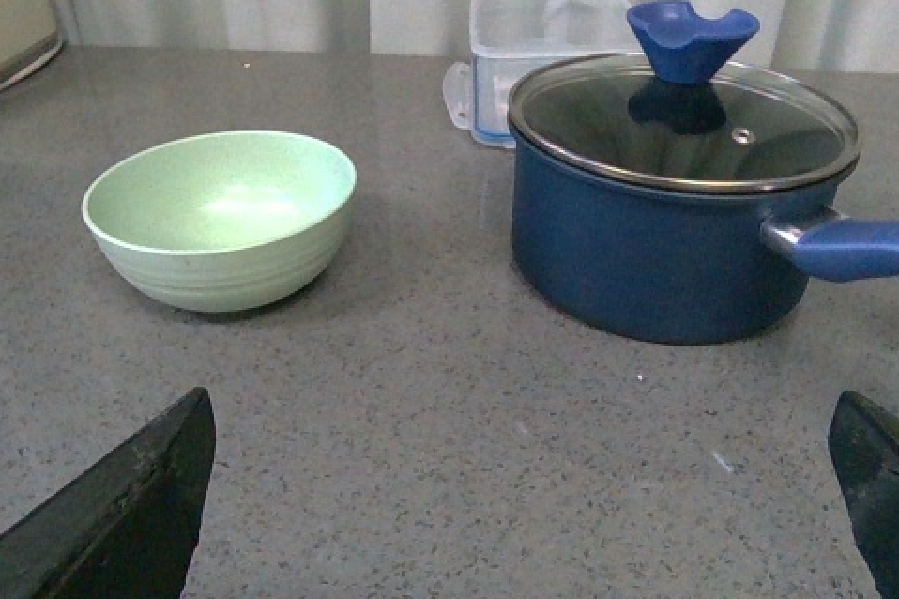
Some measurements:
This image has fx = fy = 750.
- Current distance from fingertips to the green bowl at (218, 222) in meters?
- 0.355 metres
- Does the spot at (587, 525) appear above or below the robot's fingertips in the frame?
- below
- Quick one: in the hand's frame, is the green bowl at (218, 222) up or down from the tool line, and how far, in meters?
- 0.134 metres down
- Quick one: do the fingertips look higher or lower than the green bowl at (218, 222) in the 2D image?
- lower
